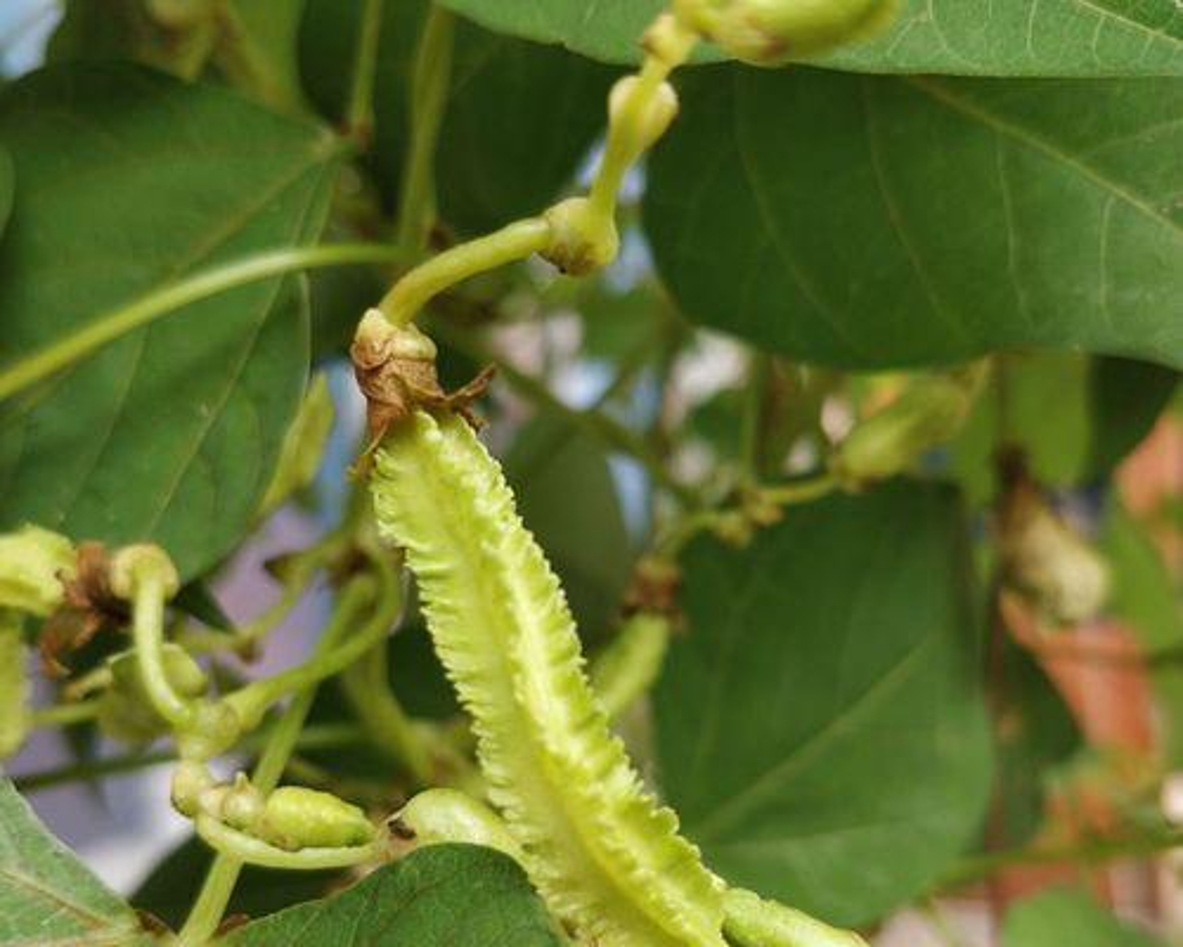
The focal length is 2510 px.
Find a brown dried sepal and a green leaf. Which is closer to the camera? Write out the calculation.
Brown dried sepal: at (405, 377), depth ≈ 33.6 cm
Green leaf: at (831, 701), depth ≈ 47.8 cm
Depths: 33.6 < 47.8
Closer: brown dried sepal
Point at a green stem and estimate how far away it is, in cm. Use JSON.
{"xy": [169, 756], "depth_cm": 43.5}
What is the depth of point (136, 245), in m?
0.409
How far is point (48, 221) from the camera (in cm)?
40.5
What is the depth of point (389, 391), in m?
0.336
